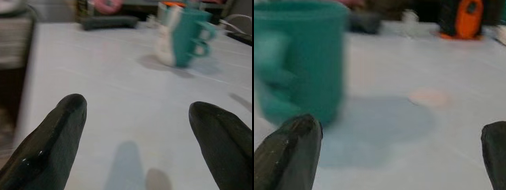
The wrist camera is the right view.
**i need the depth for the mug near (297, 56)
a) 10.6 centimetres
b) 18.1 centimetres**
b) 18.1 centimetres

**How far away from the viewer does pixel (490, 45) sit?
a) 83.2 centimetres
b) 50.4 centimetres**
b) 50.4 centimetres

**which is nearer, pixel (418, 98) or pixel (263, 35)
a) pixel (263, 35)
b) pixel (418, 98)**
a) pixel (263, 35)

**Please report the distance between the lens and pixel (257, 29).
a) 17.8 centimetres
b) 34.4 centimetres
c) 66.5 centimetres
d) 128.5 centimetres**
a) 17.8 centimetres

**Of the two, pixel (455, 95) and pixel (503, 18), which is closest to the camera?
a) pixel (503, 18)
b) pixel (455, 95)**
b) pixel (455, 95)

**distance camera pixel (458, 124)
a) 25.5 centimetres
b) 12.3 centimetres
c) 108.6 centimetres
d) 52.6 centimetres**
a) 25.5 centimetres

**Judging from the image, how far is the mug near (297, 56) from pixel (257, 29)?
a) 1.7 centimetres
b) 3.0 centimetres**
b) 3.0 centimetres

